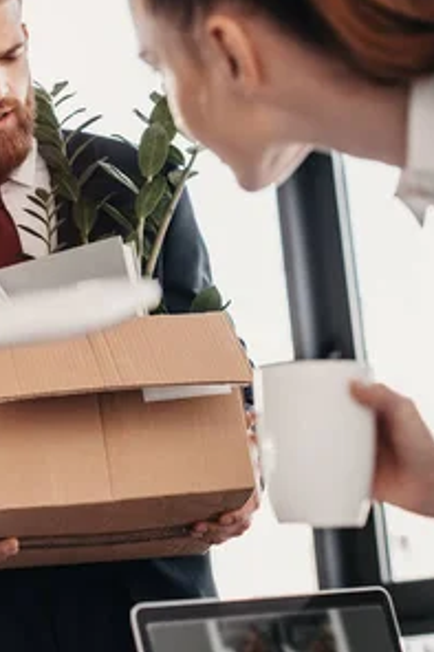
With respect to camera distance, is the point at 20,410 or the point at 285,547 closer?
the point at 20,410

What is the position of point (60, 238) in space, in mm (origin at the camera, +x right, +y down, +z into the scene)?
(-199, -110, 2136)

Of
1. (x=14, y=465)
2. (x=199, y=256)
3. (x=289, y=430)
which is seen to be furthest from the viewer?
(x=199, y=256)

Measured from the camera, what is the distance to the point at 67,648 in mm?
1997

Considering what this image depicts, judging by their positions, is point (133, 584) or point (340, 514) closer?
point (340, 514)

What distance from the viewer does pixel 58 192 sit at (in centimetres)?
211

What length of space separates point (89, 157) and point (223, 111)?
985mm

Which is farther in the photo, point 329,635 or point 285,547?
point 285,547

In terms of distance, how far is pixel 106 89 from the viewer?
12.8 ft

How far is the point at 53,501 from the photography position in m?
1.77

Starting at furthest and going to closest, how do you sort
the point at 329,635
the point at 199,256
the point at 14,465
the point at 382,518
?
the point at 382,518
the point at 199,256
the point at 14,465
the point at 329,635

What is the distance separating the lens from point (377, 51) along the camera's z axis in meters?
1.13

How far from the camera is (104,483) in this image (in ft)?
5.83

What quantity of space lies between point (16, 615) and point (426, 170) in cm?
102

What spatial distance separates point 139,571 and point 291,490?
827 millimetres

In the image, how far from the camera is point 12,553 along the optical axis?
186 cm

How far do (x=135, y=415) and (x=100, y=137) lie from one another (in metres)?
0.56

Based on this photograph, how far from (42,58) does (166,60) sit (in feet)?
9.22

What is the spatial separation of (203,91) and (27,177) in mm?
969

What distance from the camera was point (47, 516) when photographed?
70.5 inches

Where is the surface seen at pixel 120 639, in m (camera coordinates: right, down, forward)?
(-0.12, 0.38, 2.01)

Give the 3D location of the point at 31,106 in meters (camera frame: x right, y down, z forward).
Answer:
(-0.24, -0.28, 2.18)

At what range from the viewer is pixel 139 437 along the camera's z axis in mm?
1811
